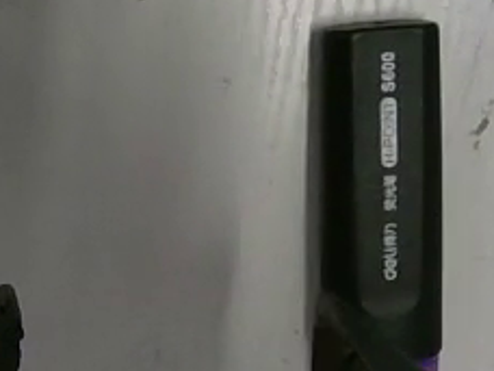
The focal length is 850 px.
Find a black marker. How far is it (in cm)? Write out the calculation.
Pixel: (378, 70)
Opposite edges: (321, 199), (440, 196)
Size in the image = √((440 − 321)² + (199 − 196)²) = 119 px
Actual size ≈ 2.5 cm
Distance from the camera = focal length × actual size ÷ size in the image = 850 × 2.5 ÷ 119 = 17.9 cm
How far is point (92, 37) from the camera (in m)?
0.175
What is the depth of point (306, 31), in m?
0.177
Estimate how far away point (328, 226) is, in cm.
18.3
